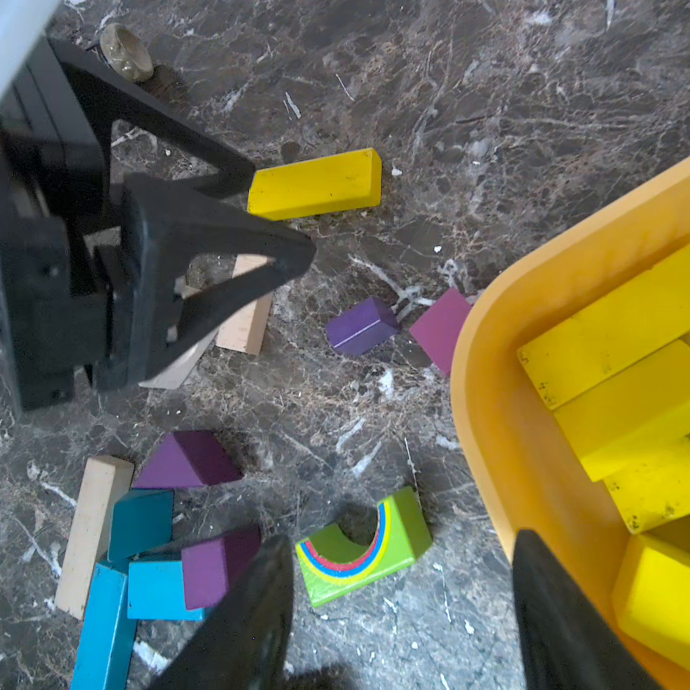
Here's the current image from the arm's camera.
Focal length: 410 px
Which way is the yellow bar near [687, 288], left or right of the gripper jaws?
right
quick one: wrist camera frame, up or down for the fingers to point at the yellow bar near [687, 288]
up
Project the fingertip-to-yellow bar near [687, 288] vector onto the approach axis: how long is it? Report lengths in centimetres. Roughly is fine.
roughly 10 centimeters
